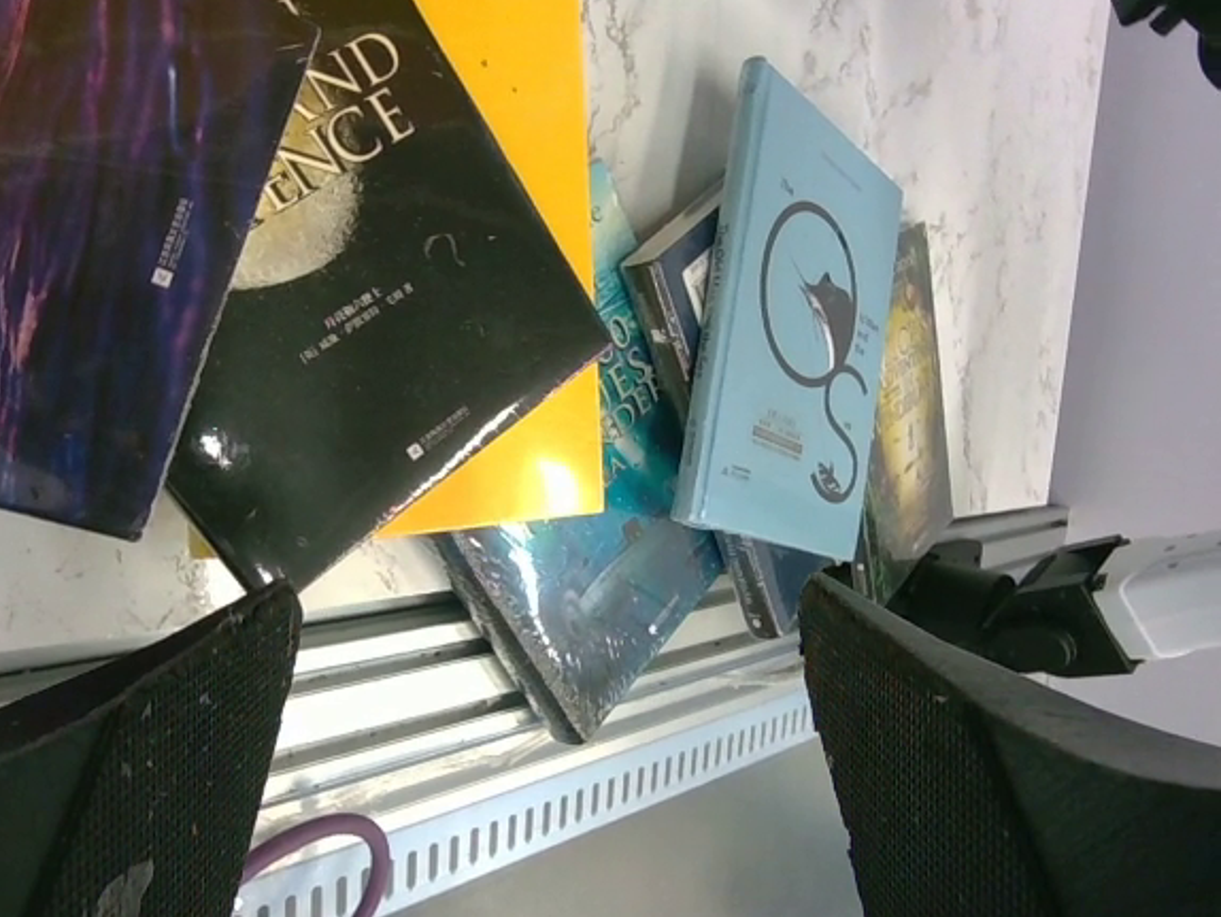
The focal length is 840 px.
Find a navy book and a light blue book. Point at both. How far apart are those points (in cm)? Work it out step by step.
Navy book: pixel (69, 120), depth ≈ 20.8 cm
Light blue book: pixel (792, 347), depth ≈ 40.5 cm
Gap in the image plane ≈ 24.1 cm
Depth gap = 40.5 - 20.8 = 19.7 cm
Total distance = √(gap in the image plane² + depth gap²) = √(24.1² + 19.7²) = 31.1 cm
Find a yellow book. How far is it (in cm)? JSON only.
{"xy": [505, 18], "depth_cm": 30.0}
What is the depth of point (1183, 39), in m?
0.712
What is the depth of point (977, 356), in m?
0.651
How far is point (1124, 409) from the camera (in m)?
0.768
